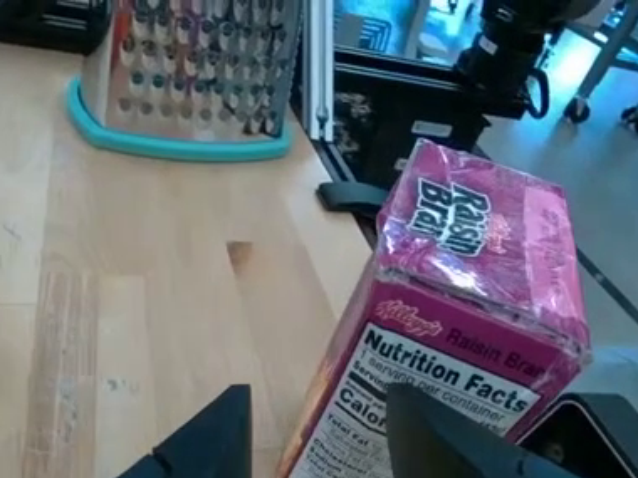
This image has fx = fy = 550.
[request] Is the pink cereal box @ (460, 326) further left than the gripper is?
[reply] No
